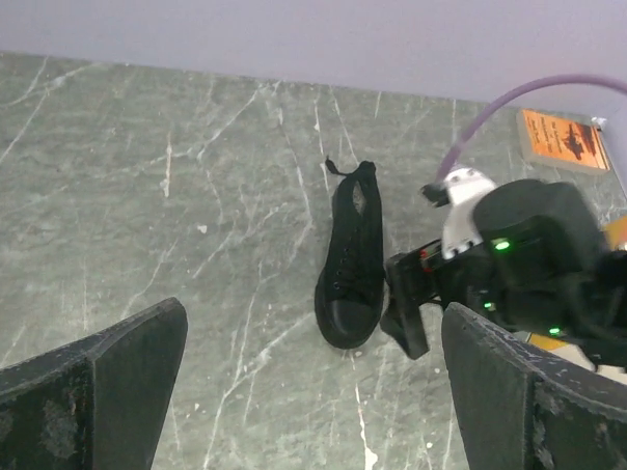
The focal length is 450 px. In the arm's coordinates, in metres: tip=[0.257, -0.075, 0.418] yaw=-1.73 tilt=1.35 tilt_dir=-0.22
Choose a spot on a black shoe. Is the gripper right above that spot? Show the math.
Black shoe: pixel (349, 293)
Spot straight below the gripper: (220, 420)
Offset right in the image ≈ 0.136 m
Offset up in the image ≈ 0.151 m
Image right, in the arm's axes = (cos(yaw), sin(yaw)) = (cos(-1.73), sin(-1.73)) = (-0.159, -0.987)
Image up, in the arm's axes = (-sin(yaw), cos(yaw)) = (0.987, -0.159)
Move = offset right · image right + offset up · image up = 0.136 · (-0.159, -0.987) + 0.151 · (0.987, -0.159) = (0.127, -0.158) m
New position = tip + move = (0.257, -0.075) + (0.127, -0.158) = (0.384, -0.233) m
Distance to move = √(0.127² + (-0.158)²) = 0.203 m
Lined up (within 0.02 m)? 0.203 ≥ 0.02, so no
